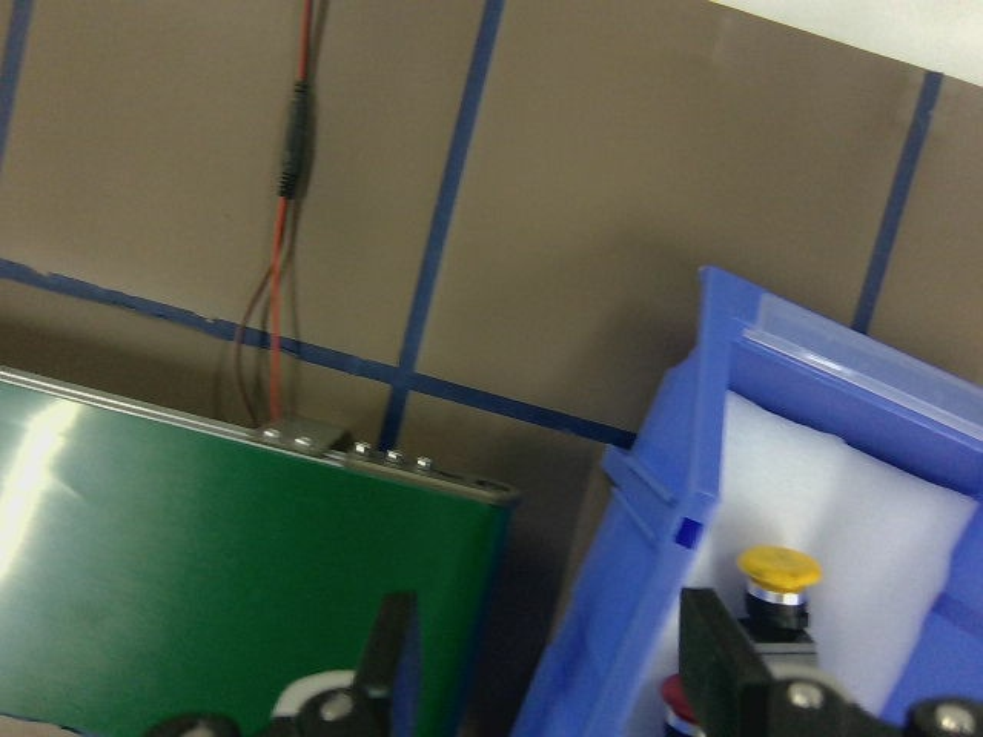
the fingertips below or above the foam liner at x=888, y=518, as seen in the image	below
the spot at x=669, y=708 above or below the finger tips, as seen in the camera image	below
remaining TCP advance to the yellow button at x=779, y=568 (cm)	18.1
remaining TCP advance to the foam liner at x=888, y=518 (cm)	21.1
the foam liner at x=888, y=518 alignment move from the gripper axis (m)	right: 0.194 / down: 0.044
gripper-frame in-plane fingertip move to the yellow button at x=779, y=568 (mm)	right: 126 / down: 60
